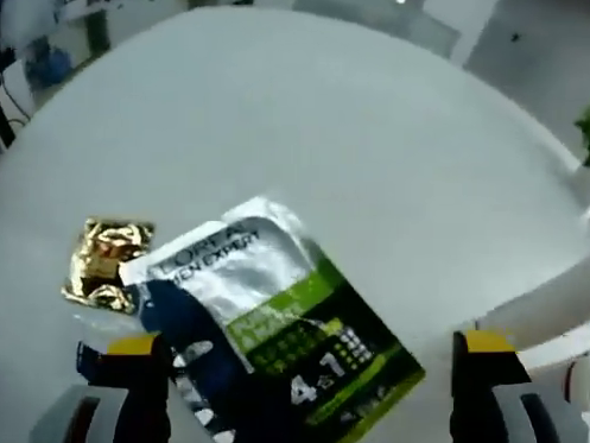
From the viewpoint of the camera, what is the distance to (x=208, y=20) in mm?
465

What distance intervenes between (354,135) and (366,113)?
2.25 inches

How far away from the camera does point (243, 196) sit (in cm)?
17.7

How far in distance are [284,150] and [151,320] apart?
6.50 inches

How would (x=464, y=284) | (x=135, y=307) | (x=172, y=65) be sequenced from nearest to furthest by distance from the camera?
(x=135, y=307) → (x=464, y=284) → (x=172, y=65)

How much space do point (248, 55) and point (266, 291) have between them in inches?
14.12

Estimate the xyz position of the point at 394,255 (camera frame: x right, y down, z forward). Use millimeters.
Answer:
(71, 24, 168)

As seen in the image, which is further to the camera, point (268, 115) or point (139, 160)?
point (268, 115)

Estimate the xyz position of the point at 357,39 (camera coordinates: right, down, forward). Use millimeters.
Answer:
(154, -459, 500)

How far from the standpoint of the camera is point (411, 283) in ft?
0.518

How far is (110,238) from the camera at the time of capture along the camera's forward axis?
14.2 cm

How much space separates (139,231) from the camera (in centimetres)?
14.9

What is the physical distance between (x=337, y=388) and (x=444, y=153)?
275mm

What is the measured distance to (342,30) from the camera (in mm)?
538

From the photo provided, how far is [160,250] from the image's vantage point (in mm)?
145

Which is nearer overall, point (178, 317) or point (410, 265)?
point (178, 317)

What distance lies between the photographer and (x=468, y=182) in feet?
0.780

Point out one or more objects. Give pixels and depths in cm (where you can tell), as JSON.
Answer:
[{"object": "tube", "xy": [575, 305]}, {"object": "gold sachet", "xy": [106, 263], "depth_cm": 13.2}]
